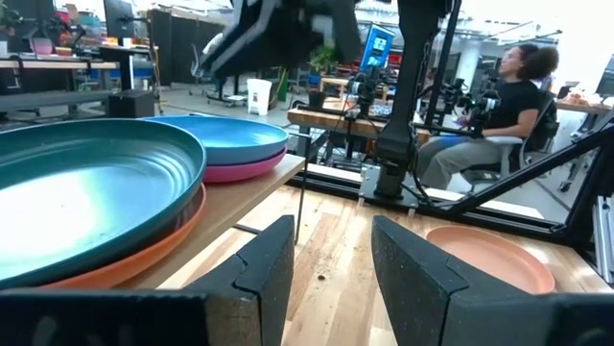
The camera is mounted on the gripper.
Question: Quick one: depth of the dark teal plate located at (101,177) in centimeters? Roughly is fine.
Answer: 26 cm.

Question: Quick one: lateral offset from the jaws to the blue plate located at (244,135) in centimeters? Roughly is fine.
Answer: Left: 10 cm.

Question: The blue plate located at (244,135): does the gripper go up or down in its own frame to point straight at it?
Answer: Down.

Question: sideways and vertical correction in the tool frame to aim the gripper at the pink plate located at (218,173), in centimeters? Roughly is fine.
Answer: Left: 10 cm and down: 5 cm.

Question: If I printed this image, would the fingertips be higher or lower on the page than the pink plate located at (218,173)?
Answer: Lower.

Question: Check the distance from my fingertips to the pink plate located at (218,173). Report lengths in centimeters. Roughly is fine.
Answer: 22 cm.

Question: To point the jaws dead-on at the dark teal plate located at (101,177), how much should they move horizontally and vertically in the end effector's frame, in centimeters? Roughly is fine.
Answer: Left: 19 cm and down: 4 cm.

